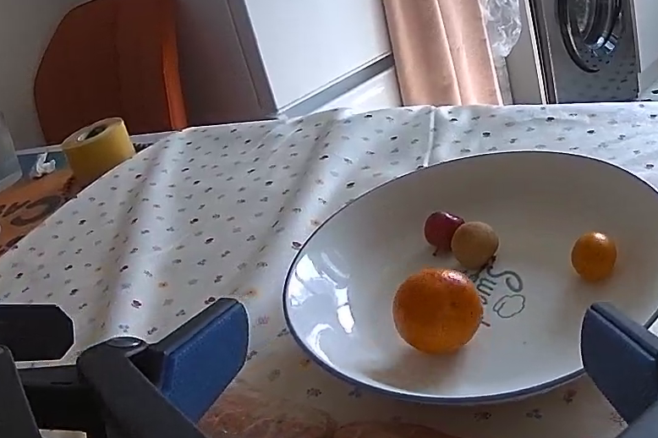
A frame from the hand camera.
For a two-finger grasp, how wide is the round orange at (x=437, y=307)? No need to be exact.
about 4 cm
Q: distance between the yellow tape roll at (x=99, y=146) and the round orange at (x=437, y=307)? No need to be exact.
about 51 cm
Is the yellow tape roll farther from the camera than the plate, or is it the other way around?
the yellow tape roll
